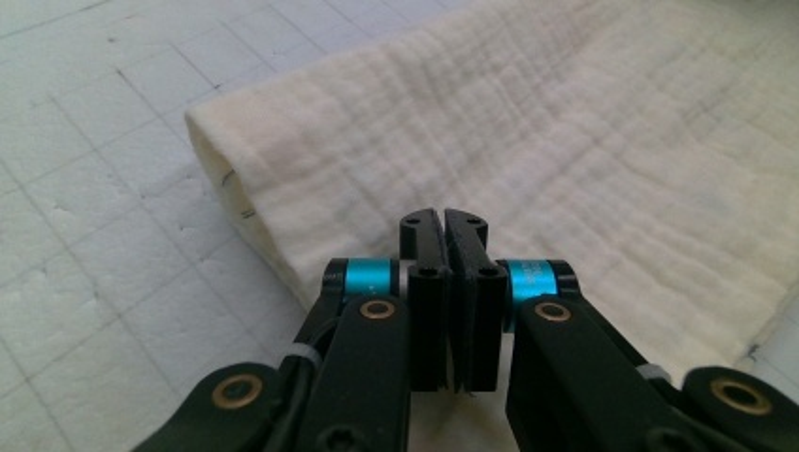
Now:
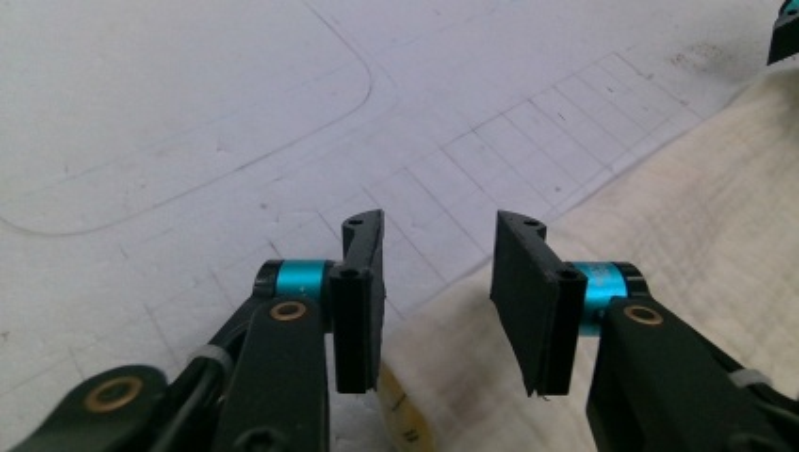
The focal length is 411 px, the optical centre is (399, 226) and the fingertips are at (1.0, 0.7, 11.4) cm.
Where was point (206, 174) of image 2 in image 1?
[46, 13]
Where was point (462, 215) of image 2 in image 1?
[328, 43]
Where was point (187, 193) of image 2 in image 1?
[24, 29]
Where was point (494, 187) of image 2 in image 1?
[364, 20]
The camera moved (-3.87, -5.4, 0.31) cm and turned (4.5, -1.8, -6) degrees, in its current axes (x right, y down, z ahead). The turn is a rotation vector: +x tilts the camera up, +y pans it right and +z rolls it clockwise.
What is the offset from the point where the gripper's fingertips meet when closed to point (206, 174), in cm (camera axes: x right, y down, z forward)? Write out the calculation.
Same point in image 1: (46, 13)
Lens distortion: small
Corrected for the turn = (46, 13) rotated by (-4.5, 1.8, 6) degrees = (102, 25)
Shift in y = 25 - 174 = -149 px
Pixels from centre = 25 - 226 = -201 px
Depth = (focal length * move down - pixels from centre * move ahead) / shift = (411 * (-5.4) - (-201) * 0.31) / (-149) = (-2219.4 - (-62.31)) / (-149) = -2157.09 / (-149) = 14.5 cm
Right of the camera = (x - centre x) * depth / focal length = (206 - 399) * 14.5 / 411 = -6.8 cm
Down from the camera = (y - centre y) * depth / focal length = (174 - 226) * 14.5 / 411 = -1.8 cm
From the fingertips = (right, down, depth) - fingertips = (-6.8, -1.8, 14.5) - (1.0, 0.7, 11.4) = (-7.8, -2.5, 3.1) cm
Between the fingers? no
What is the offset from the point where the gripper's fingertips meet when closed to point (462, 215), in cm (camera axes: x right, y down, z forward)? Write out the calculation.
Same point in image 1: (328, 43)
Lens distortion: small
Corrected for the turn = (328, 43) rotated by (-4.5, 1.8, 6) degrees = (360, 76)
Shift in y = 76 - 215 = -139 px
Pixels from centre = 76 - 226 = -150 px
Depth = (focal length * move down - pixels from centre * move ahead) / shift = (411 * (-5.4) - (-150) * 0.31) / (-139) = (-2219.4 - (-46.5)) / (-139) = -2172.9 / (-139) = 15.6 cm
Right of the camera = (x - centre x) * depth / focal length = (462 - 399) * 15.6 / 411 = 2.4 cm
Down from the camera = (y - centre y) * depth / focal length = (215 - 226) * 15.6 / 411 = -0.4 cm
From the fingertips = (right, down, depth) - fingertips = (2.4, -0.4, 15.6) - (1.0, 0.7, 11.4) = (1.4, -1.1, 4.2) cm
Between the fingers? no
